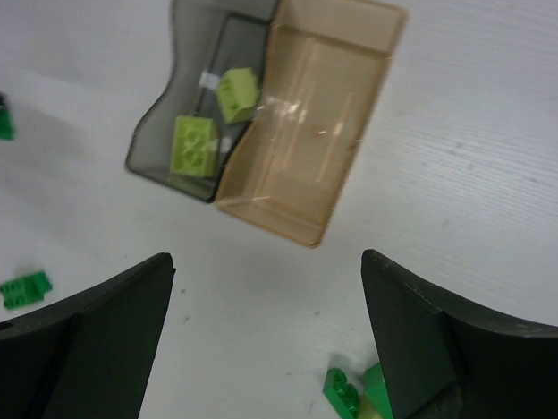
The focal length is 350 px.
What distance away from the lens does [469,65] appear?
10.39 inches

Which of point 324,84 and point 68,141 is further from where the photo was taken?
point 68,141

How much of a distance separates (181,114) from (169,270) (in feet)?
0.703

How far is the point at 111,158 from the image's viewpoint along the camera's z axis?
34.7 cm

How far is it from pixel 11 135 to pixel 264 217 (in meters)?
0.193

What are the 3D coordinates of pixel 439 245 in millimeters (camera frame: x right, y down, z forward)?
(127, 29, 277)

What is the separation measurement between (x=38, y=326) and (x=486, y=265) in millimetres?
288

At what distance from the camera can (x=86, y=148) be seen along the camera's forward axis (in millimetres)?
354

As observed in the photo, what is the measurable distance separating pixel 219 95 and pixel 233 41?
0.053m

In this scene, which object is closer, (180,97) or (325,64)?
(325,64)

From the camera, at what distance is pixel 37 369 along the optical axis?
0.066m

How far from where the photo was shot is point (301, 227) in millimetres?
297

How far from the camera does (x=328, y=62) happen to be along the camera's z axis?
0.949ft

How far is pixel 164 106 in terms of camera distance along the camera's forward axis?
327mm

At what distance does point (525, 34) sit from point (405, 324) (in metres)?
0.265

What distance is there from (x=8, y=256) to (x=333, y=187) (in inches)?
14.42

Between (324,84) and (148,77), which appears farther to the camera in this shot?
(148,77)

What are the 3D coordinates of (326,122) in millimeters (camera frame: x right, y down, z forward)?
(40, -72, 293)

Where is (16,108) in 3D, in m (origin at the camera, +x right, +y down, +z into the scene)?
(-0.279, -0.107, 0.372)

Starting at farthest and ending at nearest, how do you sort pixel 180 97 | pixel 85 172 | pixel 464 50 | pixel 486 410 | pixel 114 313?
1. pixel 85 172
2. pixel 180 97
3. pixel 464 50
4. pixel 114 313
5. pixel 486 410

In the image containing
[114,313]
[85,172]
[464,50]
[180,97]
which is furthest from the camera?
[85,172]

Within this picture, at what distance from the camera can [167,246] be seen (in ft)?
1.108

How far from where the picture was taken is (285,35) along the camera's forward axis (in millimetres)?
267
